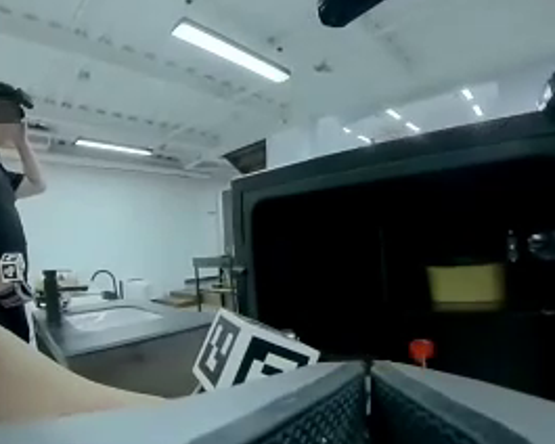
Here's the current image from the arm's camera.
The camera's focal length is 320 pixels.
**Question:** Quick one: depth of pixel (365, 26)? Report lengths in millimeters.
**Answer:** 2468 mm

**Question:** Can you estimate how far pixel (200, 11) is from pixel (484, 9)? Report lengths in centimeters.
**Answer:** 255.7 cm

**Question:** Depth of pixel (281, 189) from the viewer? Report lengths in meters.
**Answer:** 0.337 m

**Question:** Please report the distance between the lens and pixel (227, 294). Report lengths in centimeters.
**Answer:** 510.5 cm

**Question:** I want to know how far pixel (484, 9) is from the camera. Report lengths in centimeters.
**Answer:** 206.5 cm

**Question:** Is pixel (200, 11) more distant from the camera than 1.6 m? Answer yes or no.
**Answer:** yes

